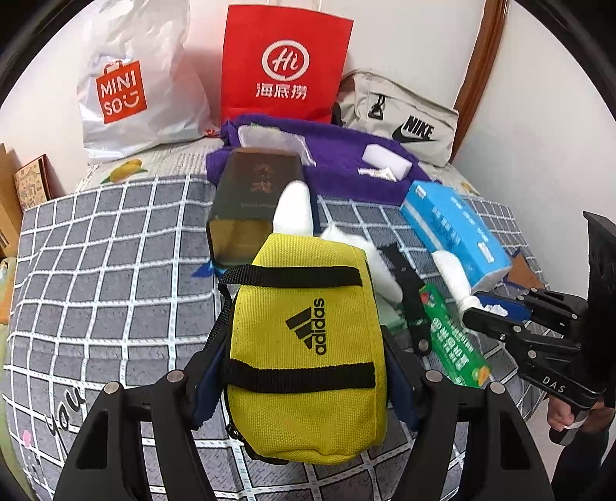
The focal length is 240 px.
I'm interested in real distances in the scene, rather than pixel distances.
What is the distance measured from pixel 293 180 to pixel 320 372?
167 mm

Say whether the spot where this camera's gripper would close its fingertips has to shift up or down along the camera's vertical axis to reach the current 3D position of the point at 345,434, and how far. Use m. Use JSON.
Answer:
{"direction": "down", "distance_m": 0.029}

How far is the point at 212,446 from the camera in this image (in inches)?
4.47

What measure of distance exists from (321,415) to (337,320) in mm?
42

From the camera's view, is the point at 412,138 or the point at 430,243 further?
the point at 412,138

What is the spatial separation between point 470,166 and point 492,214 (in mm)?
344

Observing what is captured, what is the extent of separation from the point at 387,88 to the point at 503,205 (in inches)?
15.70

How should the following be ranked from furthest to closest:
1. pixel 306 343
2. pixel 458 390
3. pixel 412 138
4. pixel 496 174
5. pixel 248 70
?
pixel 496 174
pixel 412 138
pixel 248 70
pixel 306 343
pixel 458 390

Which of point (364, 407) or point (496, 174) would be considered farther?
point (496, 174)

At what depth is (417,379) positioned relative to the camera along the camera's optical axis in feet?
0.236

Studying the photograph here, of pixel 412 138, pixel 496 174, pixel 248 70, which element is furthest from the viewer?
pixel 496 174

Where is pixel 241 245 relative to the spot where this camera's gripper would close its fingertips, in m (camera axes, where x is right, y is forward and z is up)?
(-0.050, 0.055, 0.053)

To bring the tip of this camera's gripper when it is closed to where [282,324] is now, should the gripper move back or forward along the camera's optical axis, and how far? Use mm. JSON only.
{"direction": "back", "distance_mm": 30}

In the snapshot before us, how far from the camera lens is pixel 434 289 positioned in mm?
222

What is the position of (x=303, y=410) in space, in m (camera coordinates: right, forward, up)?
(0.000, 0.079, -0.054)

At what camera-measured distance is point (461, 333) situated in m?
0.192

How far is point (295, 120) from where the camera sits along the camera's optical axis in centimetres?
39.2

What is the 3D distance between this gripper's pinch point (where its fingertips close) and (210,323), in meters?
0.082

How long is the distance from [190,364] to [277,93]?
1.504 ft

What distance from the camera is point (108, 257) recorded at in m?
0.183

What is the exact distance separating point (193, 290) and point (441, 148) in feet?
1.999

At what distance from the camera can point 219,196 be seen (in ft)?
0.573

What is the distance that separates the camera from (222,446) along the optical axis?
0.114 metres

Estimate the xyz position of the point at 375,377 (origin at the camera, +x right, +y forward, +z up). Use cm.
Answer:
(2.9, 8.6, -4.4)

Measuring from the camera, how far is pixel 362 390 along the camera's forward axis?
0.083 metres

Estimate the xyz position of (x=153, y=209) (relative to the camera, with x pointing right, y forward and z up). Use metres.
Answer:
(-0.171, 0.225, 0.067)

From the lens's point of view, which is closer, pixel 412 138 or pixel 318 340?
pixel 318 340
